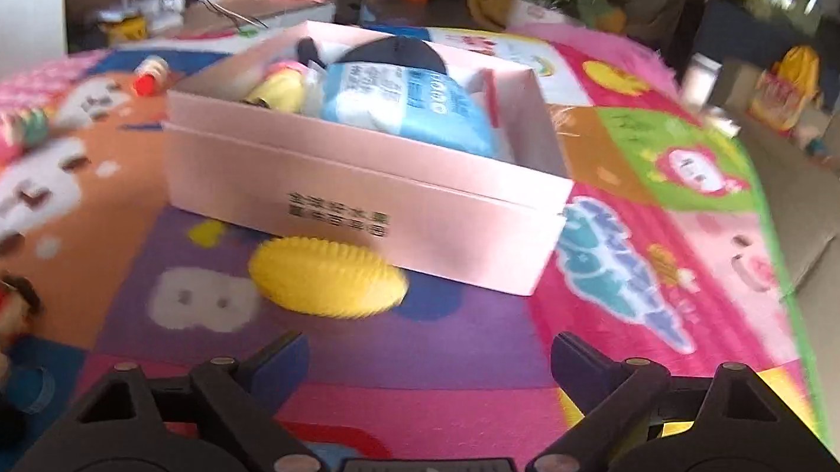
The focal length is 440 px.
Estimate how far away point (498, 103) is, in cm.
34.5
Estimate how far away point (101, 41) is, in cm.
102.5
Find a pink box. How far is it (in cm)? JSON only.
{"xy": [362, 195], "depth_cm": 19.5}
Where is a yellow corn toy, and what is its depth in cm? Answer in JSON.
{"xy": [327, 277], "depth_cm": 17.5}
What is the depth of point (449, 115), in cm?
23.0
